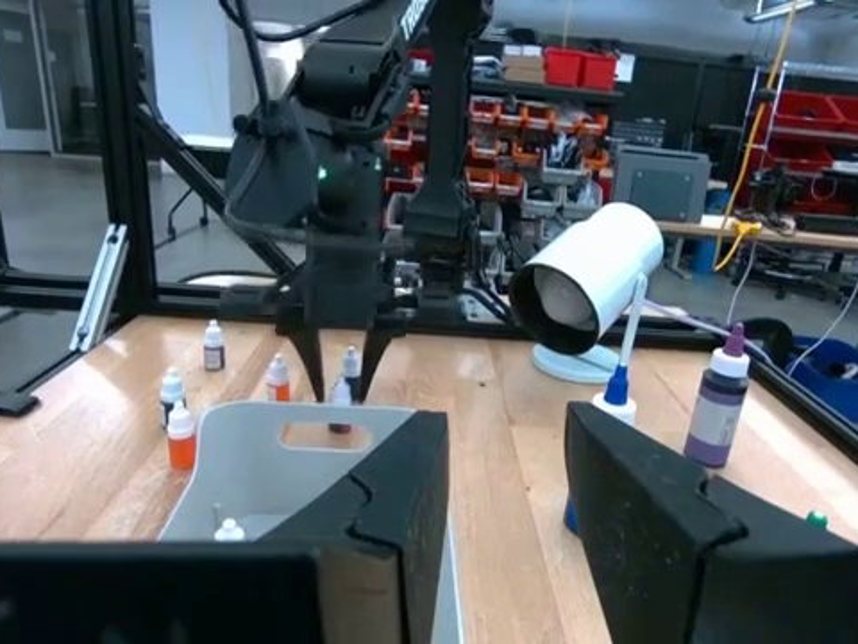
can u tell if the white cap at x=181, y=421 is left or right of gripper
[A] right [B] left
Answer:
[B]
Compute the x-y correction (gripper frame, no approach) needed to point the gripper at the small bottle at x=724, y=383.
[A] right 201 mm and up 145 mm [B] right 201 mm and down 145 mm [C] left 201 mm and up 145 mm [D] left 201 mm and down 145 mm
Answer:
[B]
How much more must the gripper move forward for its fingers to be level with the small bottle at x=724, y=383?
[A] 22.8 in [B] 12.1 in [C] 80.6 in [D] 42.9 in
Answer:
[B]
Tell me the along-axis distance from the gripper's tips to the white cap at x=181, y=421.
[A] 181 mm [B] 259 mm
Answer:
[B]
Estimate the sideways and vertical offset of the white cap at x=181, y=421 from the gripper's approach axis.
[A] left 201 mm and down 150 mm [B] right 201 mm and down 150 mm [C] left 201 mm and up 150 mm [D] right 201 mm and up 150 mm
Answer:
[A]
